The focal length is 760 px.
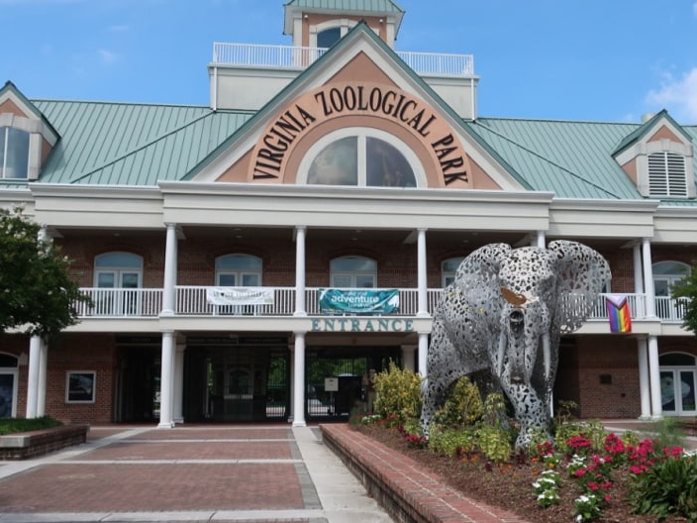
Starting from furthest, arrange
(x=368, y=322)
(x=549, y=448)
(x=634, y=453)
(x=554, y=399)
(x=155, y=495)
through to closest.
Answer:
(x=554, y=399)
(x=368, y=322)
(x=155, y=495)
(x=549, y=448)
(x=634, y=453)

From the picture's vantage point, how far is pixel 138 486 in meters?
11.1

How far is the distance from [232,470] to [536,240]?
16206mm

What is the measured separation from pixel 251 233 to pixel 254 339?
12.8 ft

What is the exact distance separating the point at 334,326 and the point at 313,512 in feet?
50.8

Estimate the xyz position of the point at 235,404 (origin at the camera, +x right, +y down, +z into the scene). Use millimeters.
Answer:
(-4222, 5342, 28570)

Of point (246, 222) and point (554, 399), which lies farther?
point (554, 399)

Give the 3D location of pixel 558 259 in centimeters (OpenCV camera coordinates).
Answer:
(275, -3, 986)

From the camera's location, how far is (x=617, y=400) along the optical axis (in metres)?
28.1

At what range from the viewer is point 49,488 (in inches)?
431

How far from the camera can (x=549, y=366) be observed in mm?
9037

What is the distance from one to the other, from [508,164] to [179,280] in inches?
481

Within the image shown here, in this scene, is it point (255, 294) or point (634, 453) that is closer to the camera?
point (634, 453)

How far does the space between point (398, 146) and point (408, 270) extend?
484 cm

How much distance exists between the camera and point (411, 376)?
16114mm

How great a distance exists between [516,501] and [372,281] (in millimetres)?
21613

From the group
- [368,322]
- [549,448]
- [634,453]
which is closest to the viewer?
[634,453]

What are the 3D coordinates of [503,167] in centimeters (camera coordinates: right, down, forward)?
(526, -317, 2582)

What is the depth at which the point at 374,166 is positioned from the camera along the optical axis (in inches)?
1016

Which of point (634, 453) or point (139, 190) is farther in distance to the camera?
point (139, 190)

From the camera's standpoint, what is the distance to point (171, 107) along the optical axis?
3340 cm

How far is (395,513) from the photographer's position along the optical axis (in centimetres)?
808

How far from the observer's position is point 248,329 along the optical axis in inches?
950
